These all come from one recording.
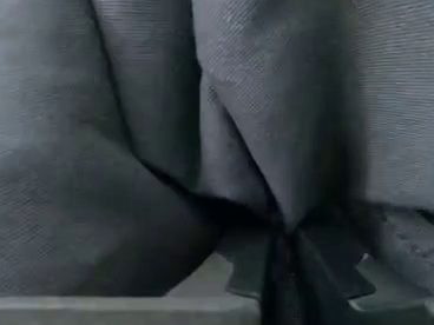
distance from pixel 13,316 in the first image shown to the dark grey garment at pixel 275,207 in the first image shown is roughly 6 cm
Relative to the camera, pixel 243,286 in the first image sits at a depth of 6 cm.
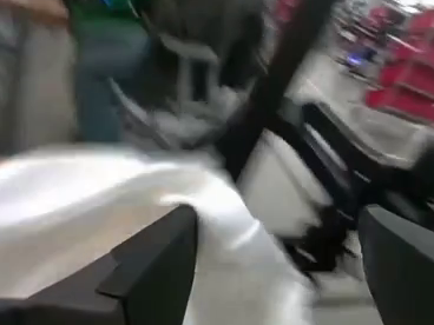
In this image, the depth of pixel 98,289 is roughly 6 cm.
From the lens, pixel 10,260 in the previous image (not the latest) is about 7 cm away.
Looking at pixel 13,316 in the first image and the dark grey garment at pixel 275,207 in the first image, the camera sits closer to pixel 13,316 in the first image.
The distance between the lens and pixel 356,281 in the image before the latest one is 6 cm.
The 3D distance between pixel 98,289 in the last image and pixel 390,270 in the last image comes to 6 cm.
